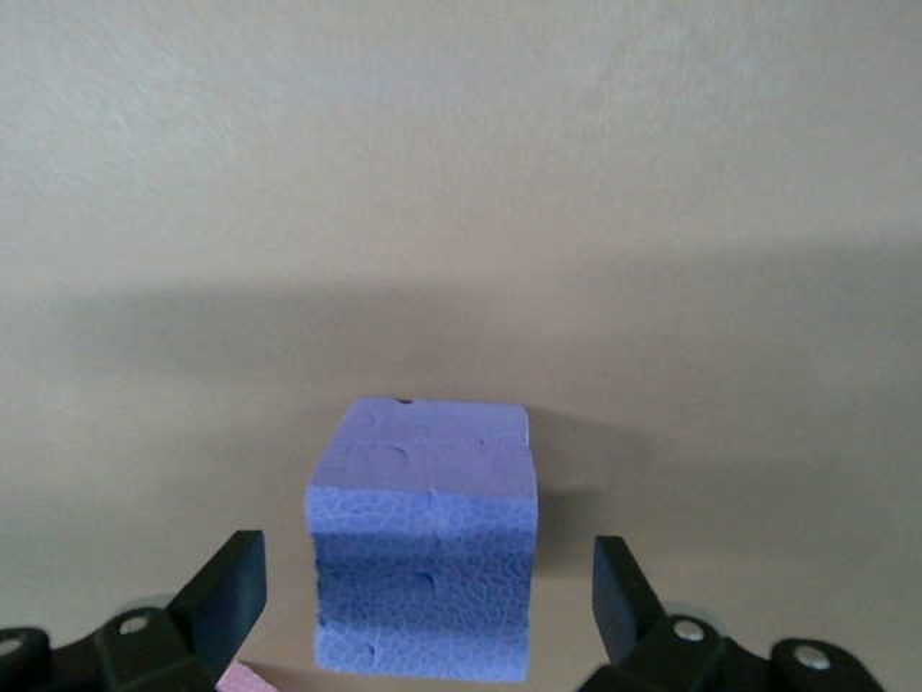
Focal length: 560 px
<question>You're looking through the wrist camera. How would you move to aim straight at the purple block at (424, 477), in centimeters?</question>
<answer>left 0.0; up 3.2</answer>
